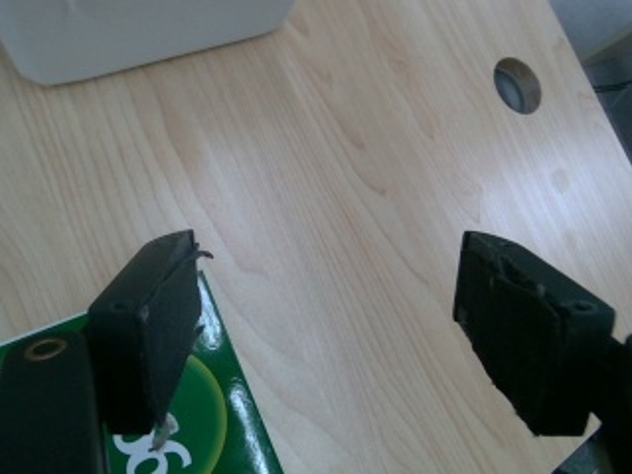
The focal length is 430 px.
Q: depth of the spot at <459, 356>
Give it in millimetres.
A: 278 mm.
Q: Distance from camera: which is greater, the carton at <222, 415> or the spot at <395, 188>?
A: The spot at <395, 188>.
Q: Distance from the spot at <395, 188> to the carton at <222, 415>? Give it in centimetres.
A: 18.7 cm.
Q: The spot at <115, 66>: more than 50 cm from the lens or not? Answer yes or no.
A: No.
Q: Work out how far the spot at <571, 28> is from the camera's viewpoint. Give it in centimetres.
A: 137.9 cm.
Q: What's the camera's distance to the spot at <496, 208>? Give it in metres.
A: 0.315 m.
